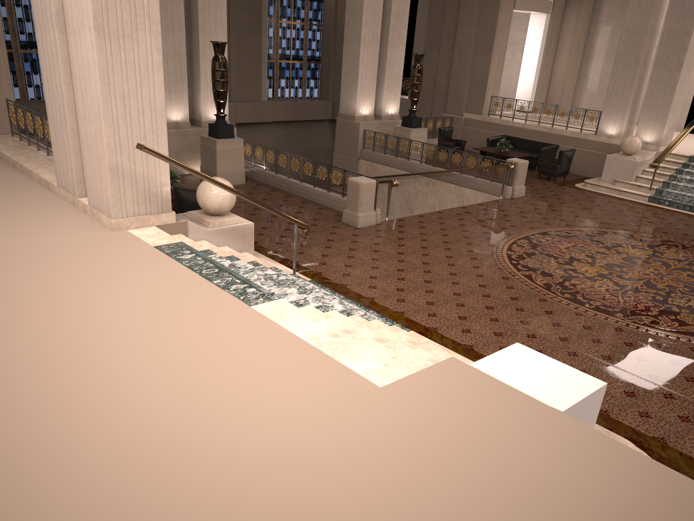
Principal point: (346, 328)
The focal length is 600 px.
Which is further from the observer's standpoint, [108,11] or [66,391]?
[108,11]

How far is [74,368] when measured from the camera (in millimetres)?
3946

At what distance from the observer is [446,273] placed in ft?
29.3

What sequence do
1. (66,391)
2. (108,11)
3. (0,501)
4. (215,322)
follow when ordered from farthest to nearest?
(108,11)
(215,322)
(66,391)
(0,501)

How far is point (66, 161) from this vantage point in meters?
7.15

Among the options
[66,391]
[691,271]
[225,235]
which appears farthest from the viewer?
[691,271]

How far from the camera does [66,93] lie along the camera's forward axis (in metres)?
6.68

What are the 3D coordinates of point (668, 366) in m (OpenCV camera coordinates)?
(3.60, 0.42, 6.69)

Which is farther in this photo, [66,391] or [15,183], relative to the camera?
[15,183]

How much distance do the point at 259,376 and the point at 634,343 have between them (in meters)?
5.11

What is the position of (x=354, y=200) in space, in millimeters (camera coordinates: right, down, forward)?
(139, -2287, 10623)

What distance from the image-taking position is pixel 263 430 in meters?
3.48

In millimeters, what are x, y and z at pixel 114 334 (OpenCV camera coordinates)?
(-1718, 42, 4407)

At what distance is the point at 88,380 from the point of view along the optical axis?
3.83 metres

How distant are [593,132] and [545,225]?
708 cm

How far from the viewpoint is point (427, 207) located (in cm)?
1539

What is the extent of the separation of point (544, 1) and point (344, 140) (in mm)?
9259

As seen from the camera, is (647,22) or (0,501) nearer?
(0,501)

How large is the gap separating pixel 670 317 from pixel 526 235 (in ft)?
11.8

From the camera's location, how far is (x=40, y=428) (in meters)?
3.35

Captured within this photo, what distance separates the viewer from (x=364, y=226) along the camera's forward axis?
10.8 metres

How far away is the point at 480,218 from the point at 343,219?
2.88m

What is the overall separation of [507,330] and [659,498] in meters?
4.16
